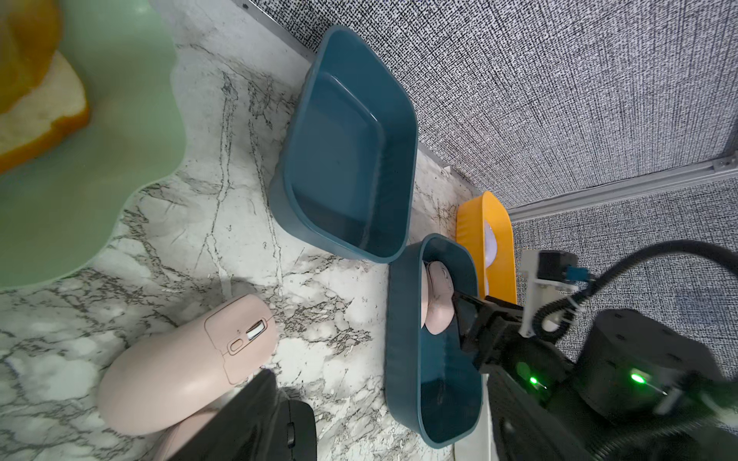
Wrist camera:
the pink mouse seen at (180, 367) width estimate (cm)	5.3
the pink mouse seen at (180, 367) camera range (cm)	16.9
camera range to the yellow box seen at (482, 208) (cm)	48.3
